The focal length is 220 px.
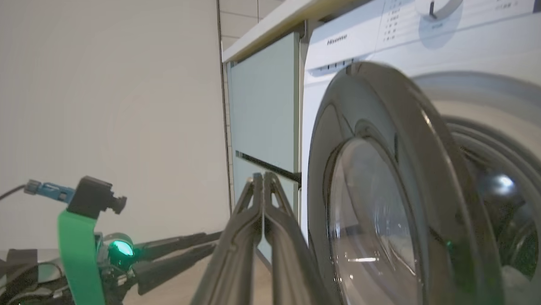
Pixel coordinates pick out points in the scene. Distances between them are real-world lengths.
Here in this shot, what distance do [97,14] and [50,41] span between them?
19.5cm

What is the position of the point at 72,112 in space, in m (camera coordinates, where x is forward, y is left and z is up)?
(0.807, 0.757, 0.152)

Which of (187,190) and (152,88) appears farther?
(187,190)

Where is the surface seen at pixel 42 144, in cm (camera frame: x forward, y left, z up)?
(79.7, 87.9, 3.0)

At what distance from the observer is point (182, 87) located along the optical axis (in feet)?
3.127

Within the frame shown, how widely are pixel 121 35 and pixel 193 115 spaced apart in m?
0.410

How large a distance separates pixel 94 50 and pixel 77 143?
1.190 feet

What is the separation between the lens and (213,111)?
1.044 m

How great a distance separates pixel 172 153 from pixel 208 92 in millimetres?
323

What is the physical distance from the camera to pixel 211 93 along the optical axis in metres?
1.024

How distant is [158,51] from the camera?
89.2 centimetres

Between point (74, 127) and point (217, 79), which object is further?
point (217, 79)

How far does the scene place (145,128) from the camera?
88.5 cm

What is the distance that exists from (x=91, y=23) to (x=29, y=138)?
0.498 m

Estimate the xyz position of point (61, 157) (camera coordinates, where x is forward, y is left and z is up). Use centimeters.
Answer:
(82.5, 82.0, -1.9)

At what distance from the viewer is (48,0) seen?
0.728m

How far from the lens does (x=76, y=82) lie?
79.5cm

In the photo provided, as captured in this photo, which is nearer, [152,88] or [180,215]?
[152,88]

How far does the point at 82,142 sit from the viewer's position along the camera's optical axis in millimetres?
837

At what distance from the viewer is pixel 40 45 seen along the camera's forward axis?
74.7 centimetres

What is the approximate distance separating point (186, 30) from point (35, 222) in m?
1.029
